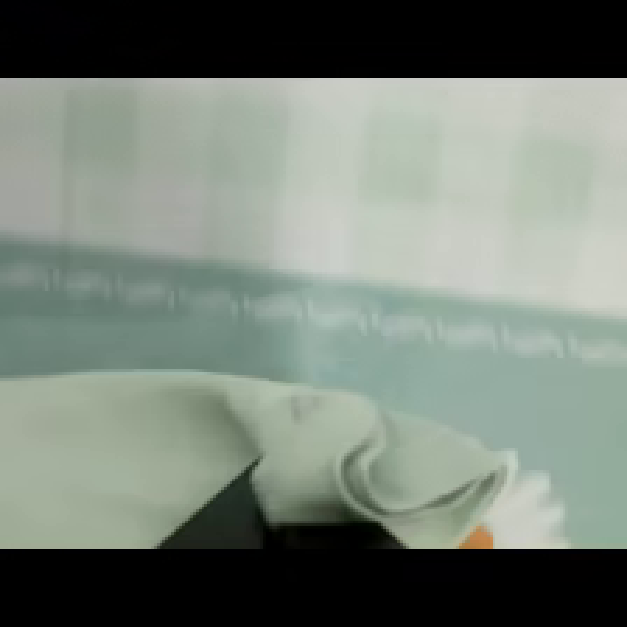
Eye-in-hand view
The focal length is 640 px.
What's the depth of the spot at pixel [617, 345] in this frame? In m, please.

0.369m.

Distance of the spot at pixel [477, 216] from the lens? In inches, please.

14.1in.

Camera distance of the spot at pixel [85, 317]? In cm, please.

37.6cm.

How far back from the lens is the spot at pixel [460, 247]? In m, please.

0.361m.

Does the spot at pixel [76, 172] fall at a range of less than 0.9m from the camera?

Yes.

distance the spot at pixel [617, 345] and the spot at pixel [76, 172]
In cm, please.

32.2cm.

